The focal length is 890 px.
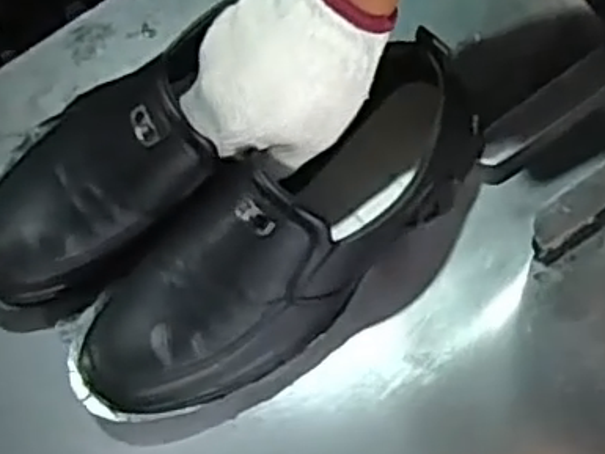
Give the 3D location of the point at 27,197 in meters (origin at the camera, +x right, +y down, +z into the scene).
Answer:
(-0.164, -0.018, 0.538)

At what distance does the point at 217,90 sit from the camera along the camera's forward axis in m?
0.49

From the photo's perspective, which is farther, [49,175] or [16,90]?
[16,90]

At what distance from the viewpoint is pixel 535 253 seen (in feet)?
1.87

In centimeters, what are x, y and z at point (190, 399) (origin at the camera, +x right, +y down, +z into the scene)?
(-6.6, 10.2, 52.4)

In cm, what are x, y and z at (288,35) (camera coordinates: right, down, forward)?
(-0.7, -10.0, 47.5)

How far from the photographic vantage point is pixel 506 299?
0.57m

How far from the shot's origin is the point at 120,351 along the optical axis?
52.5 cm

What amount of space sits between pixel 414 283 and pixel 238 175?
0.14m

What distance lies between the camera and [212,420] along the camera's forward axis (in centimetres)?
55.0

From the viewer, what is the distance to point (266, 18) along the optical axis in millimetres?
491

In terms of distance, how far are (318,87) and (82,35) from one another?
8.75 inches

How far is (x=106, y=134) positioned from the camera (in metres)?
0.54

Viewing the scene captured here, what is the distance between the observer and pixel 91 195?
52.9 cm

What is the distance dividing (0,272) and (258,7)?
21.8 cm

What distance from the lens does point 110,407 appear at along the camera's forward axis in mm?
525

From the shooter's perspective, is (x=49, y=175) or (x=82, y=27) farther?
(x=82, y=27)

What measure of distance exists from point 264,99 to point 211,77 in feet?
0.12

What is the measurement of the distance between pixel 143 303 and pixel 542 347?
250 mm

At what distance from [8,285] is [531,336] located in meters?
0.32
